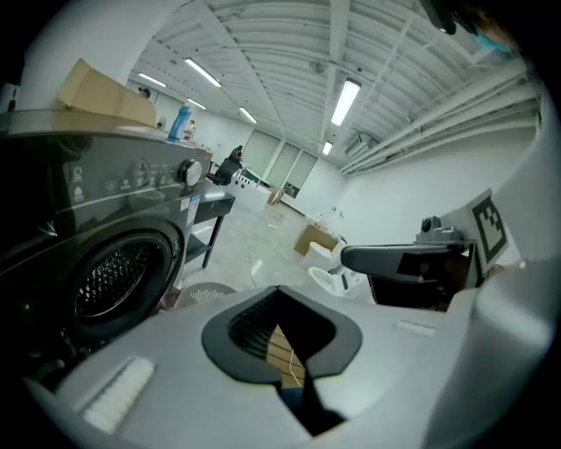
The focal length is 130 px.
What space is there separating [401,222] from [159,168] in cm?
209.5

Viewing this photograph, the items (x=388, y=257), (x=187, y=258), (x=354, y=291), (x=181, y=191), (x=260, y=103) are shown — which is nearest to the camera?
(x=388, y=257)

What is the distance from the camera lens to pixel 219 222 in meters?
1.024

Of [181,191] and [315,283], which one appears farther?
[315,283]

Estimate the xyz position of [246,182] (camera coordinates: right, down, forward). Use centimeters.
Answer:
(-75.7, -96.3, 311.6)

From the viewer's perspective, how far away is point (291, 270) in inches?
78.75

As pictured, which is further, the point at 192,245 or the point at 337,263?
the point at 337,263

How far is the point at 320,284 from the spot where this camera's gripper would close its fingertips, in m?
1.436

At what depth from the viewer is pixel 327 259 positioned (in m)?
2.028

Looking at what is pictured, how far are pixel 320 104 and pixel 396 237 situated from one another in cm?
272.6

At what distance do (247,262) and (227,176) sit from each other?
2114mm

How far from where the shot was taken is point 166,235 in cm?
31.6

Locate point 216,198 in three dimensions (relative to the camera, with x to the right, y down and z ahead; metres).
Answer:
(-0.383, -0.146, 0.772)

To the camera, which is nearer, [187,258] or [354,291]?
[187,258]

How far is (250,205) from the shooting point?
10.878ft

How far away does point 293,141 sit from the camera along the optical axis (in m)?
4.586

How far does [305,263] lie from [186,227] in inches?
84.04

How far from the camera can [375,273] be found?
0.098 metres

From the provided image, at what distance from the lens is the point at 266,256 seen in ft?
6.639

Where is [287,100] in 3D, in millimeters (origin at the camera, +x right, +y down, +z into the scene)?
(220, -2863, 2450)

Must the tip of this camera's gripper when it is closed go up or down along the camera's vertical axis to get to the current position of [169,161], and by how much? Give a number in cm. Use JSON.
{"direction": "up", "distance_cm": 17.2}

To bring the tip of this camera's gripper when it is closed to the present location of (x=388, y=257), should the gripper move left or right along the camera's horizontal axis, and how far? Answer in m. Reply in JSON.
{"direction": "right", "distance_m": 0.087}

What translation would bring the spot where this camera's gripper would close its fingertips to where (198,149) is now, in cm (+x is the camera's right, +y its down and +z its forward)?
(-20.4, -23.3, 16.5)

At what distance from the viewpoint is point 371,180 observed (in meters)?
2.724

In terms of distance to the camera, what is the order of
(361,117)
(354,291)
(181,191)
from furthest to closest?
(361,117), (354,291), (181,191)

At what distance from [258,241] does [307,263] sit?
3.072 ft

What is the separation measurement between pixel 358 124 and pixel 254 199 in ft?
9.378
